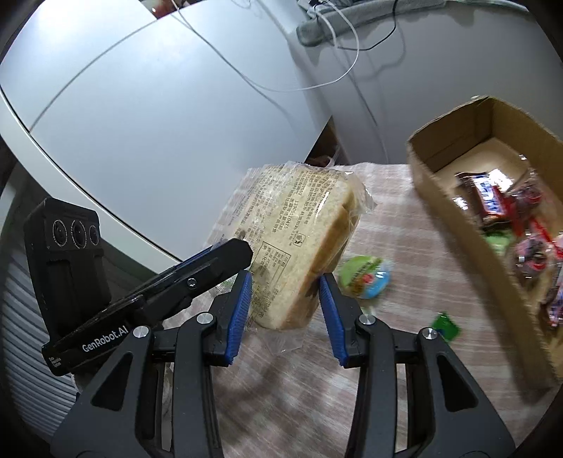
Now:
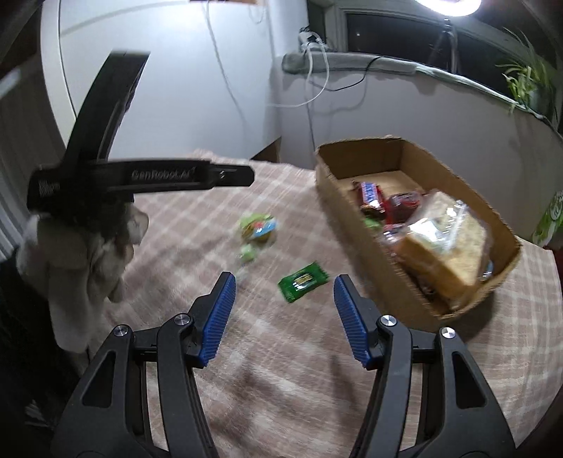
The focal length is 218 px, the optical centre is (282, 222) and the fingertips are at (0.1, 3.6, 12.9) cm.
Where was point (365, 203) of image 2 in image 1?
[487, 212]
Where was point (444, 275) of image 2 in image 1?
out of view
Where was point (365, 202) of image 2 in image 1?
[487, 211]
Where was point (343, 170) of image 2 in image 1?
[438, 158]
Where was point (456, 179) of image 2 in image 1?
out of view
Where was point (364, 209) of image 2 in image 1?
[489, 223]
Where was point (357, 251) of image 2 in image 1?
[487, 284]
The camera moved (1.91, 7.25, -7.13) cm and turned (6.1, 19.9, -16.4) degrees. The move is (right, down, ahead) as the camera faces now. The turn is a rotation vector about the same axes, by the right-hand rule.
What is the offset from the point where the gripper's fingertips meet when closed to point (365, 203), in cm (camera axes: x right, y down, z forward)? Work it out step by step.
Same point in image 1: (487, 212)
Lens distortion: too large to triangulate
Estimated depth ≈ 24.0 cm
Right of the camera ≈ 9.6 cm
Down from the camera ≈ -2.3 cm
Offset = (right, down, depth) - fingertips = (9.6, -2.3, 24.0) - (0.1, 3.6, 12.9) = (9.5, -5.9, 11.1) cm
Would closing now pinch that exact spot? no
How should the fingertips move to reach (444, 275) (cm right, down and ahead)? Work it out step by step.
Same point in image 1: out of view, so can't triangulate
Estimated depth ≈ 13.4 cm
Right of the camera ≈ 12.9 cm
Down from the camera ≈ 4.2 cm
Offset = (right, down, depth) - fingertips = (12.9, 4.2, 13.4) - (0.1, 3.6, 12.9) = (12.8, 0.6, 0.5) cm
Would closing now pinch that exact spot? no
